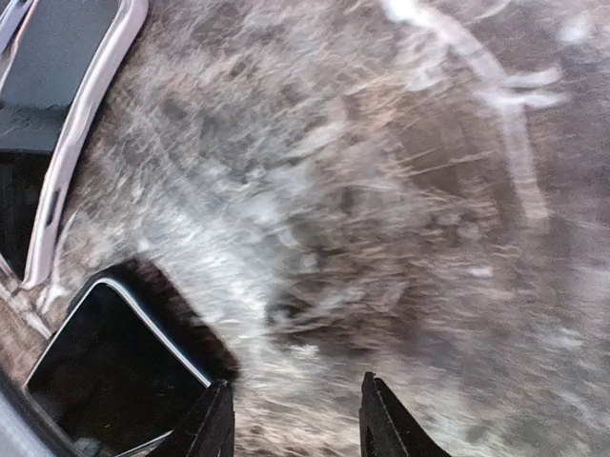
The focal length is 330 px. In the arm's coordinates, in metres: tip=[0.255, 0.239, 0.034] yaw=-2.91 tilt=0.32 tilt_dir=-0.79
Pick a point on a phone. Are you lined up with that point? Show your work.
Phone: at (64, 48)
Where the gripper would land: (308, 357)
Gap right in the picture ≈ -0.100 m
Gap up in the picture ≈ 0.126 m
Picture right, in the arm's axes = (cos(yaw), sin(yaw)) = (cos(-2.91), sin(-2.91)) = (-0.973, -0.230)
Picture up, in the arm's axes = (-sin(yaw), cos(yaw)) = (0.230, -0.973)
Move = gap right × picture right + gap up × picture up = -0.100 × (-0.973, -0.230) + 0.126 × (0.230, -0.973) = (0.126, -0.100) m
New position = tip + move = (0.255, 0.239) + (0.126, -0.100) = (0.381, 0.139) m
Length of the move = √(0.126² + (-0.100)²) = 0.161 m
Lined up (within 0.02 m)? 0.161 ≥ 0.02, so no
